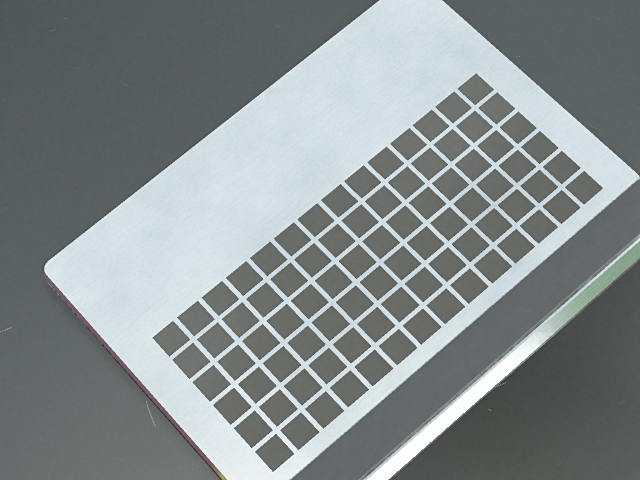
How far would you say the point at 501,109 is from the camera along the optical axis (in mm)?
988

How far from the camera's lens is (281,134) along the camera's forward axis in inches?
39.10

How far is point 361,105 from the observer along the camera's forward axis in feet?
3.273

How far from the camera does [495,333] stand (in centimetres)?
81.6

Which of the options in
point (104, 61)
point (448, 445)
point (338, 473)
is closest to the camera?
point (338, 473)

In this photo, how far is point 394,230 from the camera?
959mm

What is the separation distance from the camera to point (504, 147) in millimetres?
976

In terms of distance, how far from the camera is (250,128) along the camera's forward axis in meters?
0.997

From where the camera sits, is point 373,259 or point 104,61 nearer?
point 373,259

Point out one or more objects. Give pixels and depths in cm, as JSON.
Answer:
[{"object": "laptop", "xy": [356, 251], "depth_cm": 95.4}]

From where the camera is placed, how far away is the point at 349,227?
3.154 feet

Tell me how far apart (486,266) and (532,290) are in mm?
88

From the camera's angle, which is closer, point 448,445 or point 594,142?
point 448,445

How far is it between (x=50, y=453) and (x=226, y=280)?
14.5 centimetres

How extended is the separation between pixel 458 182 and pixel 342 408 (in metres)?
0.160

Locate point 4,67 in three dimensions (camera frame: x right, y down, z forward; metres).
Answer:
(-0.207, -0.113, 1.044)

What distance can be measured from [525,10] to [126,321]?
329 millimetres

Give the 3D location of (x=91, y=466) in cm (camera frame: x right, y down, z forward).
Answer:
(-13.3, 13.2, 92.3)
